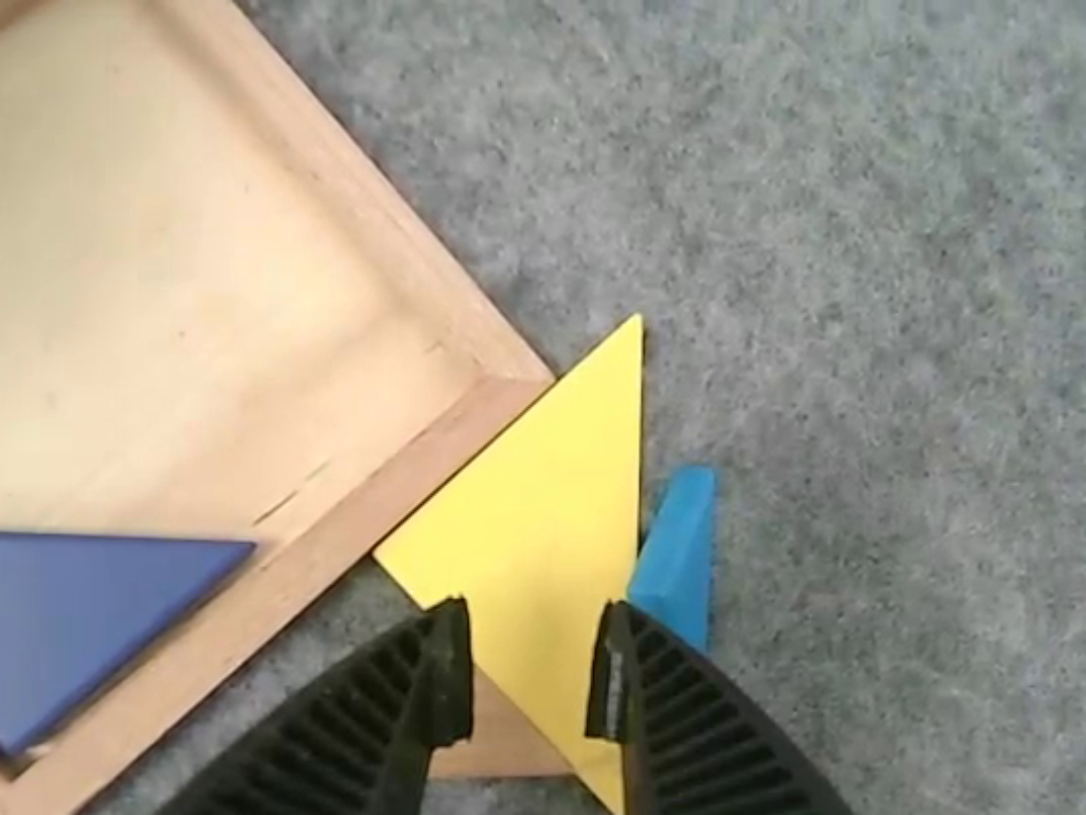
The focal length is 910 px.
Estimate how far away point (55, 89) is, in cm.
16.1
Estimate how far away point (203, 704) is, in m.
0.157
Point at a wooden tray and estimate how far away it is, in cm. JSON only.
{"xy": [168, 314], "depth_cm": 16.2}
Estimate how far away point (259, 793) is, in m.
0.090
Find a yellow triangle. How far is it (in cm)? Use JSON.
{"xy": [528, 534], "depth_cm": 16.9}
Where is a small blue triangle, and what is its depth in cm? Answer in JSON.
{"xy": [15, 621], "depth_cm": 14.3}
